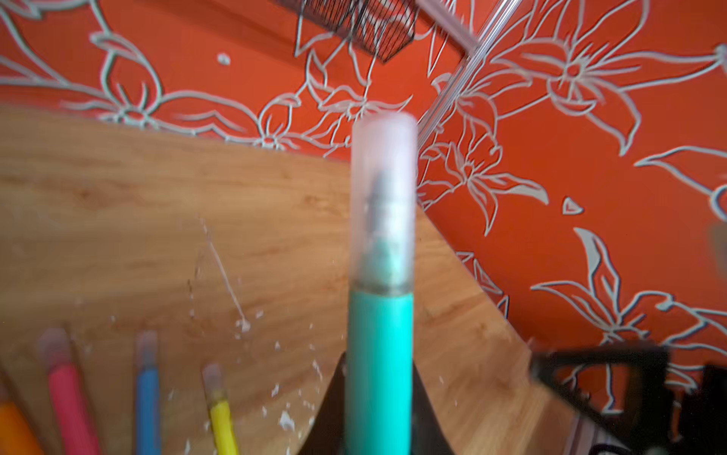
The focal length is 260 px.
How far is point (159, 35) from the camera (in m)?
0.39
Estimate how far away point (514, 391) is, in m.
0.46
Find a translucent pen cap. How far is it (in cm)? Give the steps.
Pixel: (384, 133)
Opposite edges: (351, 202), (415, 204)
Span in the image = sqrt((415 - 351)**2 + (204 - 202)**2) = 64 px
True span ~ 1.4 cm
Distance = focal length * true span / span in the image = 260 * 1.4 / 64 = 5.7 cm
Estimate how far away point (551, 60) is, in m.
0.60
